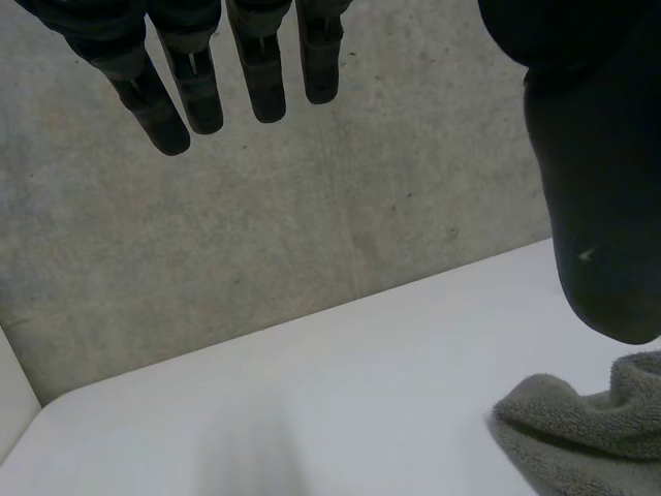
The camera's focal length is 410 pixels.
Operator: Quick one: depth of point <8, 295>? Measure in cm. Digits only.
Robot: 61.5
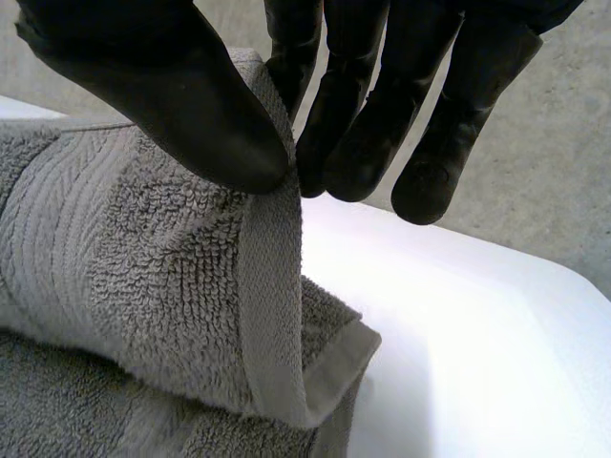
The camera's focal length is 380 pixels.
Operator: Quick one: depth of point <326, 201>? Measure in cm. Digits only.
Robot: 60.6
